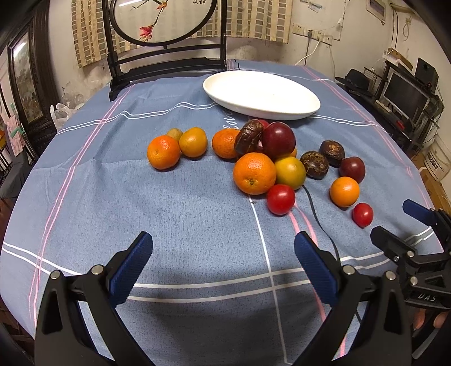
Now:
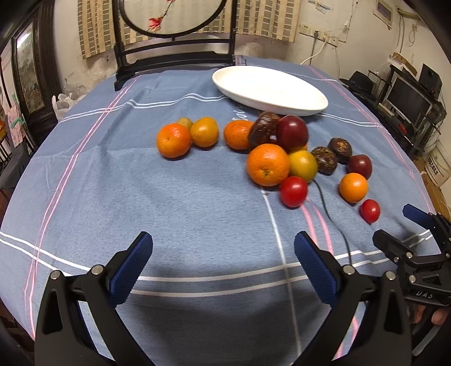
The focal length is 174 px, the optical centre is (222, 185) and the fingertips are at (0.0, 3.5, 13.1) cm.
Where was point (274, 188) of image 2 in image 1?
[261, 197]
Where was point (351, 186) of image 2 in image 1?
[341, 190]
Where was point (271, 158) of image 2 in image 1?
[256, 167]
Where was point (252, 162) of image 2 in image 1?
[238, 172]
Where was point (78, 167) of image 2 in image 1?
[75, 180]
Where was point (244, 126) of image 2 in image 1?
[231, 136]
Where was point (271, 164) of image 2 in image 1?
[256, 174]
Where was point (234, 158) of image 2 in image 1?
[222, 167]
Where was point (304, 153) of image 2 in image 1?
[291, 160]
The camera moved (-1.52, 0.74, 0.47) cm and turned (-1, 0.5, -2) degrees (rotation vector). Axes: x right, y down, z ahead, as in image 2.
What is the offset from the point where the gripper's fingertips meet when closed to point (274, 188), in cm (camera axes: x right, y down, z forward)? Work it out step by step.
In image 1: (261, 197)
Lens distortion: small
Without the rotation = (261, 197) rotated by (1, -0.5, 2) degrees = (259, 195)
Parallax in x = 259 - 274 = -15 px
Pixels from centre = 259 - 222 = 37 px
Depth = (focal length * move right - pixels from centre * move ahead) / parallax = (174 * (-1.52) - 37 * 0.47) / (-15) = (-264.48 - 17.39) / (-15) = -281.87 / (-15) = 18.8 cm
Right of the camera = (x - centre x) * depth / focal length = (274 - 222) * 18.8 / 174 = 5.6 cm
Down from the camera = (y - centre y) * depth / focal length = (188 - 185) * 18.8 / 174 = 0.3 cm
From the fingertips = (right, down, depth) - fingertips = (5.6, 0.3, 18.8) - (0.0, 3.5, 13.1) = (5.6, -3.2, 5.7) cm
Between the fingers? no
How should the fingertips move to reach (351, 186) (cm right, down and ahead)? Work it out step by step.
In image 1: (341, 190)
Lens distortion: too large to triangulate
Depth ~ 16.3 cm
Right of the camera ~ 15.1 cm
Down from the camera ~ 0.1 cm
From the fingertips = (right, down, depth) - fingertips = (15.1, 0.1, 16.3) - (0.0, 3.5, 13.1) = (15.1, -3.4, 3.2) cm
Between the fingers? no
